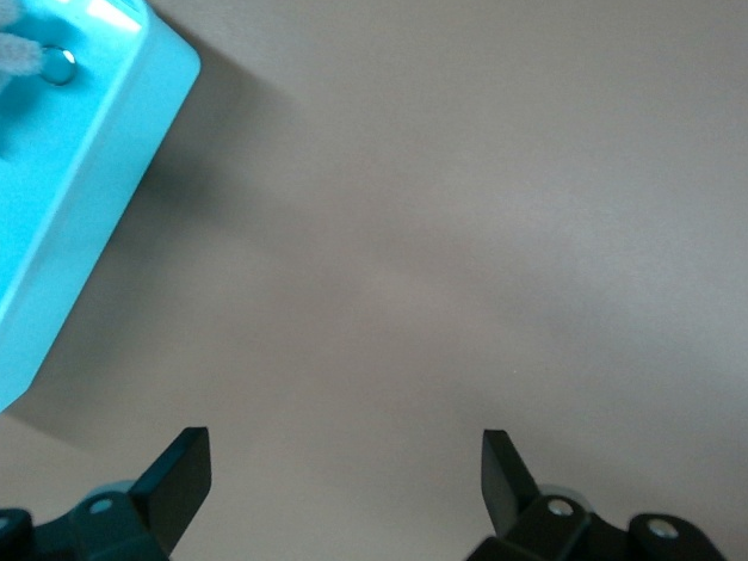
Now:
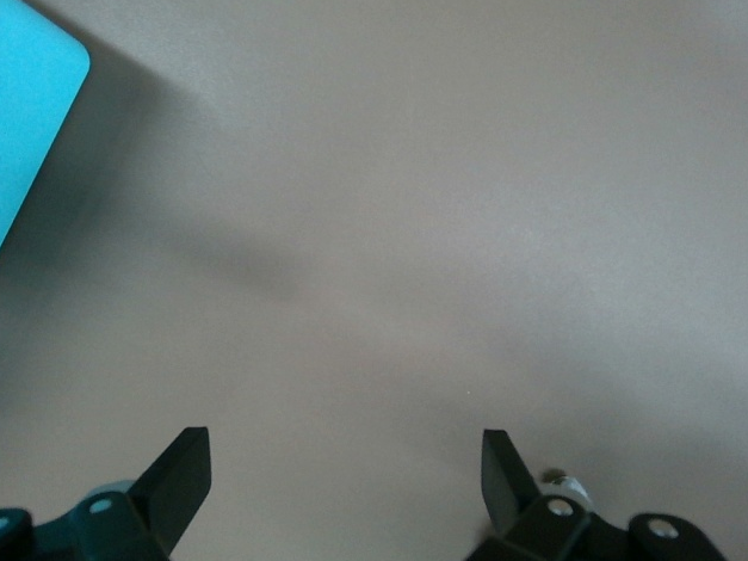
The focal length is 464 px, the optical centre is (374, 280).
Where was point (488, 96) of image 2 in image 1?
[556, 108]
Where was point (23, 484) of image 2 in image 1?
[123, 430]
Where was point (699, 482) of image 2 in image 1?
[715, 462]
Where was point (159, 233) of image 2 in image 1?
[251, 220]
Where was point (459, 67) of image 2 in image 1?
[532, 80]
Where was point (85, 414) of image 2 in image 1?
[177, 375]
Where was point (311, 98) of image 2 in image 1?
[395, 104]
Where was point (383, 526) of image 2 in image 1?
[430, 484]
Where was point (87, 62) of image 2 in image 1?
[198, 65]
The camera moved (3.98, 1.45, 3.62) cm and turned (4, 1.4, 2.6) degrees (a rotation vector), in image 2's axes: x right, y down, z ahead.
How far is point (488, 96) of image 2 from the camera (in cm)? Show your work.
Match in image 1: (556, 108)
Lens distortion: small
With the camera's turn undone = (556, 108) rotated by (-4, -1.4, -2.6) degrees = (532, 138)
Shift in x = 532 - 488 = 44 px
Pixels from centre = 532 - 374 = 158 px
Depth = (focal length * move right - pixels from centre * move ahead) / shift = (464 * 3.98 - 158 * 3.62) / 44 = (1846.72 - 571.96) / 44 = 1274.76 / 44 = 29.0 cm
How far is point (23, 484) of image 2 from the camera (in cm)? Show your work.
Match in image 1: (123, 430)
Lens distortion: small
With the camera's turn undone = (123, 430) rotated by (-4, -1.4, -2.6) degrees = (109, 481)
Shift in x = 109 - 23 = 86 px
Pixels from centre = 109 - 374 = -265 px
Depth = (focal length * move right - pixels from centre * move ahead) / shift = (464 * 3.98 - (-265) * 3.62) / 86 = (1846.72 - (-959.3)) / 86 = 2806.02 / 86 = 32.6 cm
